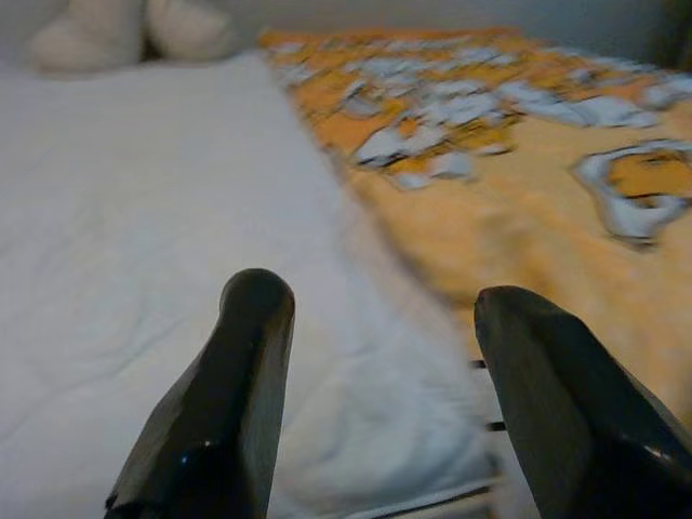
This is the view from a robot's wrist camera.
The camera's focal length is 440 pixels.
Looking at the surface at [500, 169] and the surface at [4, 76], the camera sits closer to the surface at [500, 169].
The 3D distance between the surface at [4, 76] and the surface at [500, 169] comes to 109.8 cm.
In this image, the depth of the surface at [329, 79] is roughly 83.5 cm.
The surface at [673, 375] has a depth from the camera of 27.8 cm.
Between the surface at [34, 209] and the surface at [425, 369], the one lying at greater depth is the surface at [34, 209].
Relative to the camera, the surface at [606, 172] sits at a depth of 47.1 cm.
